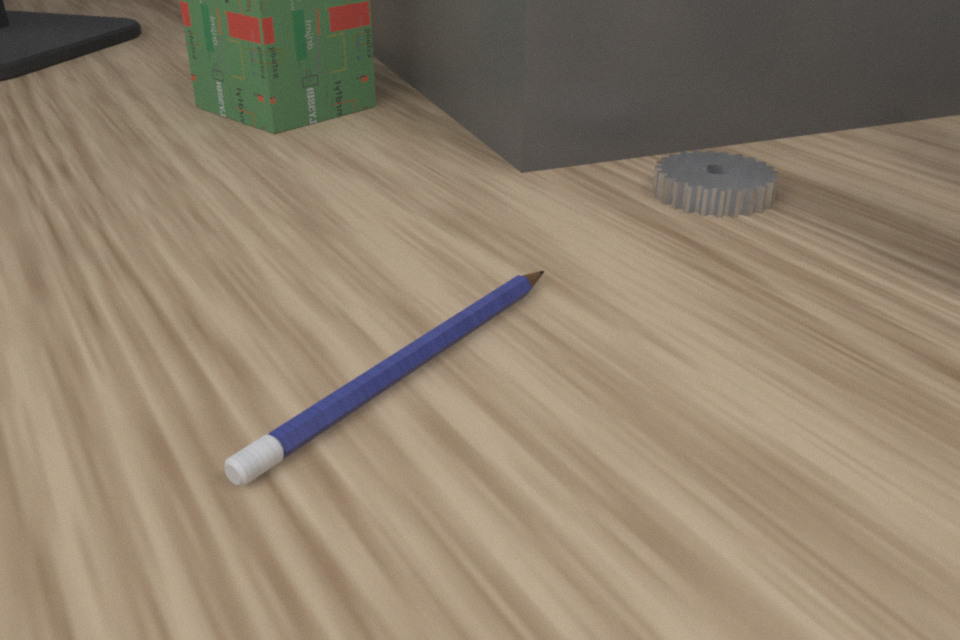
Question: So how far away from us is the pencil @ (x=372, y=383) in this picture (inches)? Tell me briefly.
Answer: The depth is 9.2 in.

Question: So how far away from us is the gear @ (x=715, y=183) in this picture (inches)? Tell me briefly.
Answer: The depth is 13.8 in.

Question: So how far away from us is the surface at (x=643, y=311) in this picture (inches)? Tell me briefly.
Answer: The depth is 11.1 in.

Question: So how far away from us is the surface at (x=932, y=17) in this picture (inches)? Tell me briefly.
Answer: The depth is 17.3 in.

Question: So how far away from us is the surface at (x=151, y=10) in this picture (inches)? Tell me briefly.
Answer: The depth is 29.3 in.

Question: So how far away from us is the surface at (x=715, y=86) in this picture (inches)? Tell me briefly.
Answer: The depth is 16.2 in.

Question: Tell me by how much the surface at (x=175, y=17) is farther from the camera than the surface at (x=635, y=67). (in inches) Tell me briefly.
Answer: Roughly 12.8 in.

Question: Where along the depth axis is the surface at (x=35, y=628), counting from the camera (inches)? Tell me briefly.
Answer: 6.6 in or so.

